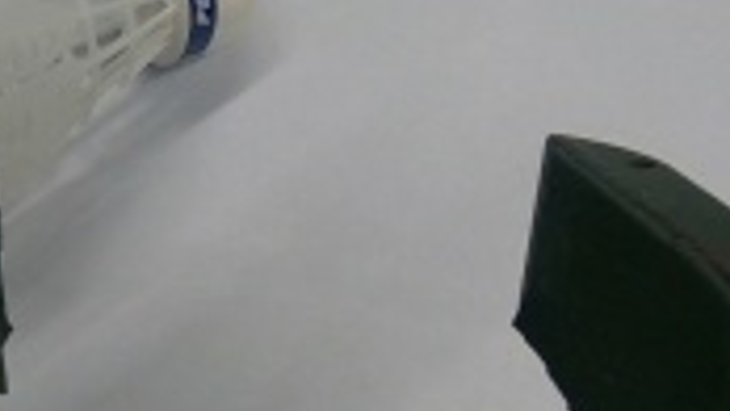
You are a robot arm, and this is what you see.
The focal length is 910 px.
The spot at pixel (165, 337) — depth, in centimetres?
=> 16.2 centimetres
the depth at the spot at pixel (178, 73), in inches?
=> 7.1 inches
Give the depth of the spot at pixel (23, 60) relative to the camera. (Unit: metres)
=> 0.124 metres
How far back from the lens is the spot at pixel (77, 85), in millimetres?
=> 138 millimetres
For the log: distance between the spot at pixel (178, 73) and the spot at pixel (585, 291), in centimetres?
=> 10.5 centimetres
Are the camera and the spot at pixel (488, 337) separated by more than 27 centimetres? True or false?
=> false
